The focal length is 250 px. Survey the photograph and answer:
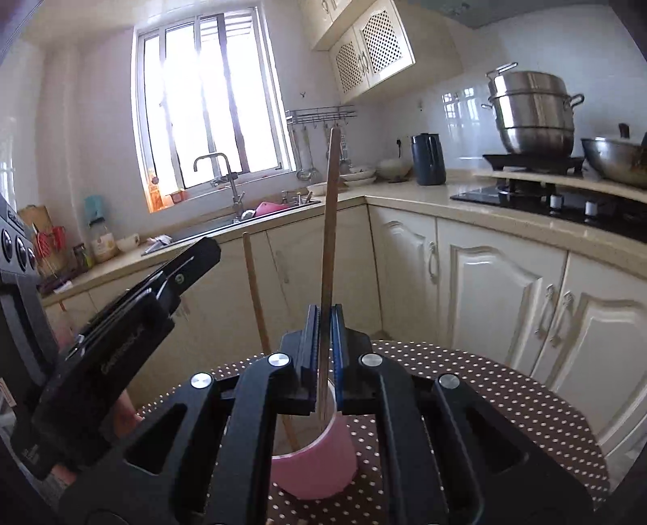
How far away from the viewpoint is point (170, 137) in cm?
121.2

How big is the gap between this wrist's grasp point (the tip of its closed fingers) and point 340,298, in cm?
98.6

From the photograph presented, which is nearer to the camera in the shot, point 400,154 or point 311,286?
point 311,286

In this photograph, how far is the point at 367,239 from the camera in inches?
42.26

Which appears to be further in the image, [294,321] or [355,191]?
[355,191]

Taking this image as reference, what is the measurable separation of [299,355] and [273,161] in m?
1.562

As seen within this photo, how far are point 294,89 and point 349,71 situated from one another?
14.19 inches

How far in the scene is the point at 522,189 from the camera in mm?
549

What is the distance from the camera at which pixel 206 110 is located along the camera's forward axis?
1.256 meters

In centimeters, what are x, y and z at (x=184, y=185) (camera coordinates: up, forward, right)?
(38.8, 132.5, -86.8)

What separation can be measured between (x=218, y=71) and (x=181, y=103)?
12.53 inches

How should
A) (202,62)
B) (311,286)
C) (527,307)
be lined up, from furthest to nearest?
(202,62) → (311,286) → (527,307)

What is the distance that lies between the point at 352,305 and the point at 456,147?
3.244ft

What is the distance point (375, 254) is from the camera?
110.6 cm

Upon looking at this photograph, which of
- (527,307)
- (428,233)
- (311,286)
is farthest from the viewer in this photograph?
(311,286)

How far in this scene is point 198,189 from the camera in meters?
1.336

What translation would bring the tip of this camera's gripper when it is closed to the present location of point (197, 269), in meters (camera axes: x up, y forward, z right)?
(0.024, 0.004, -0.077)

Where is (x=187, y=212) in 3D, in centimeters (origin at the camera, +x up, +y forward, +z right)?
(20.6, 127.8, -79.5)

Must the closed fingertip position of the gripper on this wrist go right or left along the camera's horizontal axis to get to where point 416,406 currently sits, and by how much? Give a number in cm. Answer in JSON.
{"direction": "right", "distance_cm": 2.4}

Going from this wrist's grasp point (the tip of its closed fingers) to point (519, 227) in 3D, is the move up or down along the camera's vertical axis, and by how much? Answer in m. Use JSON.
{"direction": "up", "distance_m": 0.081}

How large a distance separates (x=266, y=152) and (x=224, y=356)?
119.9 cm

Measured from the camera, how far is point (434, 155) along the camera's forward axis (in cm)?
94.0

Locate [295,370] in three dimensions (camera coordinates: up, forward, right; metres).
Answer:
(-0.042, 0.077, -0.010)

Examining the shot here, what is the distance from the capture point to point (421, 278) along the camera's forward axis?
83.0cm

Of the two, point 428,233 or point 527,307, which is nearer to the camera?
point 527,307

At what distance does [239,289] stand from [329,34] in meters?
1.489

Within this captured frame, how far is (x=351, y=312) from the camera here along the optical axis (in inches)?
44.61
